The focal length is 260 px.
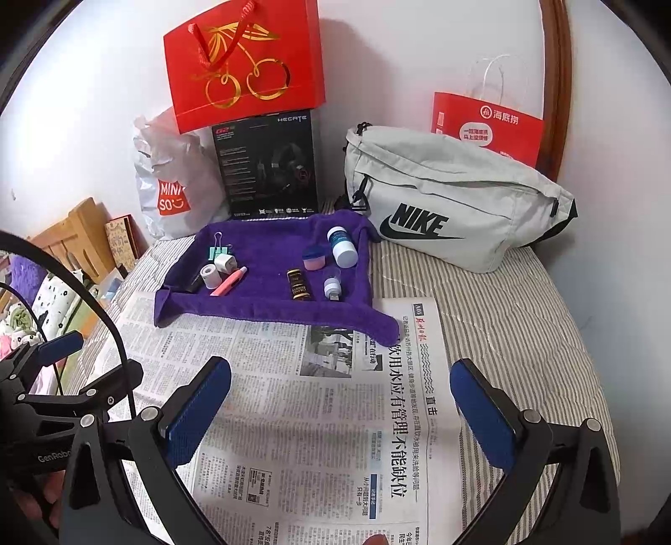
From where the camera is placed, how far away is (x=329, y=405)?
10.09 inches

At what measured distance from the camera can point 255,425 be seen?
0.237m

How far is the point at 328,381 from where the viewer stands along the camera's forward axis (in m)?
0.280

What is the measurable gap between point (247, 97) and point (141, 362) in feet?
1.580

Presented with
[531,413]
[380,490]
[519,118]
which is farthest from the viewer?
[519,118]

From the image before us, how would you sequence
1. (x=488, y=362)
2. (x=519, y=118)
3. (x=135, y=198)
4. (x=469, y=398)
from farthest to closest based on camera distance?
(x=135, y=198), (x=519, y=118), (x=488, y=362), (x=469, y=398)

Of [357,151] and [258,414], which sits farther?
[357,151]

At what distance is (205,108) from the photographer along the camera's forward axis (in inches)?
14.62

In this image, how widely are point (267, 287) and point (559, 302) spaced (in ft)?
1.666

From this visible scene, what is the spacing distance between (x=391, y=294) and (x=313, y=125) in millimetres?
345

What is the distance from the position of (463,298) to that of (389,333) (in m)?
0.144

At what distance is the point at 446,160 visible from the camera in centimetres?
37.5

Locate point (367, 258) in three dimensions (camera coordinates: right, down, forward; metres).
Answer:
(0.039, -0.040, 0.385)

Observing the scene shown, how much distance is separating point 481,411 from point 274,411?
0.765ft

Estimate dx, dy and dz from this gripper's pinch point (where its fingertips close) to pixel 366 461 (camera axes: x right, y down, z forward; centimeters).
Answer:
(2.4, 13.6, 8.0)

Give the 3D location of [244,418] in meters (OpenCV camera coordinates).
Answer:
(-0.106, 0.146, 0.243)

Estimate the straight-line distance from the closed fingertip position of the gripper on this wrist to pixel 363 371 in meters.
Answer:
0.173

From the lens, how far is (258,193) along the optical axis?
0.513 meters

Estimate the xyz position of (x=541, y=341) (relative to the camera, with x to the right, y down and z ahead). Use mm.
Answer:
(296, 83, 291)

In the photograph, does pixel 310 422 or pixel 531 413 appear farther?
pixel 310 422

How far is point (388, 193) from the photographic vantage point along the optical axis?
0.399 meters

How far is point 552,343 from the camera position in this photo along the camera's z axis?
0.934ft

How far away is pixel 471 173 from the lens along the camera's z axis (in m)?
0.342

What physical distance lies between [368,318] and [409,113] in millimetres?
458

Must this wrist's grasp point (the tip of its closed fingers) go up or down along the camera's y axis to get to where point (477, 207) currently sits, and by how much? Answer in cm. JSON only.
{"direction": "up", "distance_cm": 15.4}

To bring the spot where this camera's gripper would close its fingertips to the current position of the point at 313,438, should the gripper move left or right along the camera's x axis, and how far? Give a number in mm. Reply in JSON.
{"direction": "left", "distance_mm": 28}

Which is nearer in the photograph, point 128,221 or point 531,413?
point 531,413
